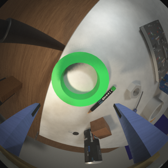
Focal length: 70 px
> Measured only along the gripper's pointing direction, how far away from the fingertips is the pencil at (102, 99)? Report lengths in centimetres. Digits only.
6.9
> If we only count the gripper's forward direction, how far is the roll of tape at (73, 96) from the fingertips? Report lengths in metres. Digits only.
0.062
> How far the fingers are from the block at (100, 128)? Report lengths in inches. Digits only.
5.5
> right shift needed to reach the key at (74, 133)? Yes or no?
no
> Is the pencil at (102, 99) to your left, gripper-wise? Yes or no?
no
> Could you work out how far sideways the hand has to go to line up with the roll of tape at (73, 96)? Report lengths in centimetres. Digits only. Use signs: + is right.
-1.1
